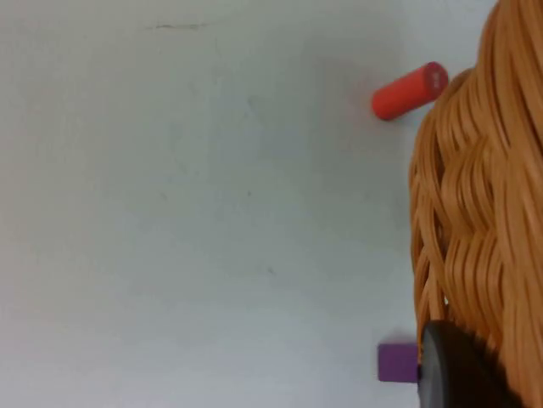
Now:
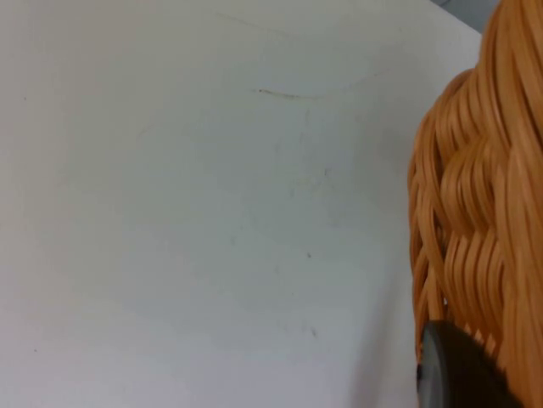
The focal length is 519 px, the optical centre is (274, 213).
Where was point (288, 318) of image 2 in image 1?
[244, 261]
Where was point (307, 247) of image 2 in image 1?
[250, 185]
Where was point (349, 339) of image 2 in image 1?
[311, 268]
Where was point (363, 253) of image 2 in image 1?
[310, 179]
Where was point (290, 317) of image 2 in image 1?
[245, 260]
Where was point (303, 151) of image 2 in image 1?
[225, 84]
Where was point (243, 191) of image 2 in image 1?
[168, 139]
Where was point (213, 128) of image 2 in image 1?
[119, 77]
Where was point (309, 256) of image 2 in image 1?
[253, 193]
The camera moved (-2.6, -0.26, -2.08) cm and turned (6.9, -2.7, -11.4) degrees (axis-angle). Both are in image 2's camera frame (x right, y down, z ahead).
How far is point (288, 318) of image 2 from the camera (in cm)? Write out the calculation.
Match in image 1: (244, 261)
Lens distortion: small
Without the rotation = (244, 261) rotated by (-6.9, 2.7, 11.4) degrees = (253, 320)
Parallax in x = 253 − 288 = -35 px
Pixels from centre = 253 − 274 = -21 px
Depth = (focal length × move right − pixels from centre × move ahead) / parallax = (519 × (-2.6) − (-21) × (-2.08)) / (-35) = (-1349.4 − 43.68) / (-35) = -1393.08 / (-35) = 39.8 cm
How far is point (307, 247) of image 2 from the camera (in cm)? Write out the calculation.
Match in image 1: (250, 185)
Lens distortion: small
Without the rotation = (250, 185) rotated by (-6.9, 2.7, 11.4) degrees = (274, 245)
Parallax in x = 274 − 307 = -33 px
Pixels from centre = 274 − 274 = 0 px
Depth = (focal length × move right − pixels from centre × move ahead) / parallax = (519 × (-2.6) − 0 × (-2.08)) / (-33) = (-1349.4 − 0) / (-33) = -1349.4 / (-33) = 40.9 cm
